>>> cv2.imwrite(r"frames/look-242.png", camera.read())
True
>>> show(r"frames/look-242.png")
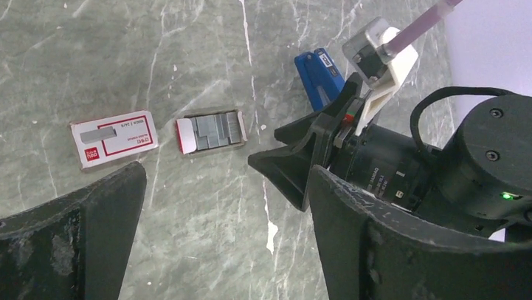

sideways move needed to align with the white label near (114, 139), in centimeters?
10.2 cm left.
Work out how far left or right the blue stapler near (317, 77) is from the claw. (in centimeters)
10.9 cm right.
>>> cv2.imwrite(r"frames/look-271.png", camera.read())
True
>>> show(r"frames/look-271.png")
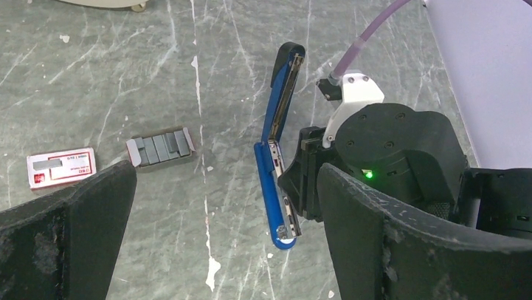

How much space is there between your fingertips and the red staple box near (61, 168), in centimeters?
28.2 cm.
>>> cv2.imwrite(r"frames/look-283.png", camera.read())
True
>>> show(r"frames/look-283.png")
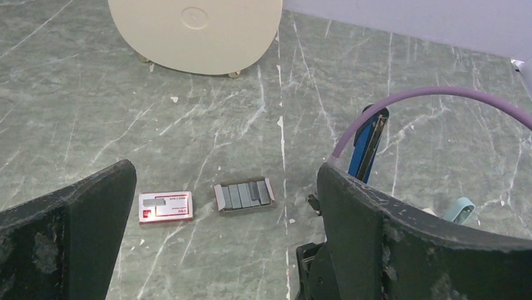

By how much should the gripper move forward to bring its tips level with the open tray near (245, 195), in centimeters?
13.4 cm.
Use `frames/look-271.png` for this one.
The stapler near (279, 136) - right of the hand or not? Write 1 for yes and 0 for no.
1
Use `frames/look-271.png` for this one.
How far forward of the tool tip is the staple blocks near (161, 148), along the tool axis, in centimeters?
16.3 cm.
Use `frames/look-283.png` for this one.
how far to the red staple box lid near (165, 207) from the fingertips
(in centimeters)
28.9 cm.
